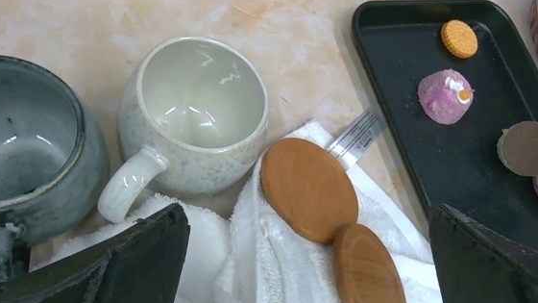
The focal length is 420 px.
[request] If the image were mirrored left to right before planning, on which side, left or right, would the grey mug at column 2, row 157 appear?
[reply] right
[request] If an object at the centre and the brown disc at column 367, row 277 were listed from right to left, would the brown disc be listed after or before the centre object?
[reply] before
[request] Imagine arms parked at each side of the frame. Which arm, right or left, would need to stretch less to reach the brown disc?
[reply] right
[request] If someone looks at a mirrored copy of this photo, which side, right or left, should they search for the grey mug at column 2, row 157?
[reply] right
